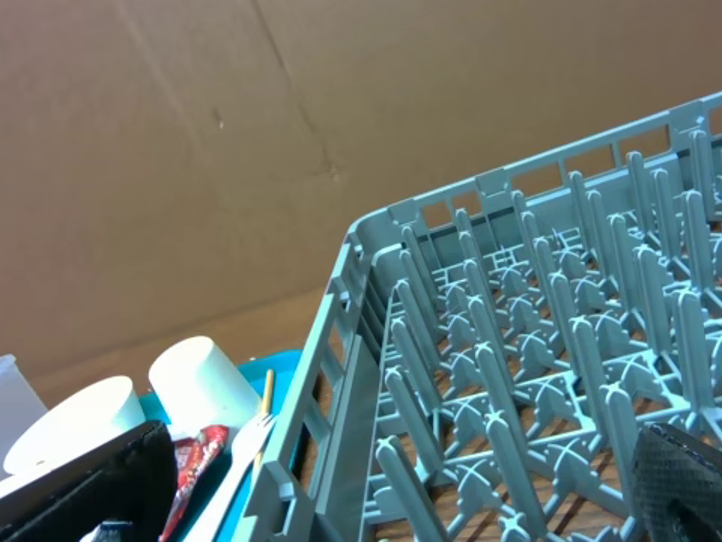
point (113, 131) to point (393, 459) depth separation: 39.4 centimetres
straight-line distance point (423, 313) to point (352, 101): 26.3 centimetres
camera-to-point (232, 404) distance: 42.6 centimetres
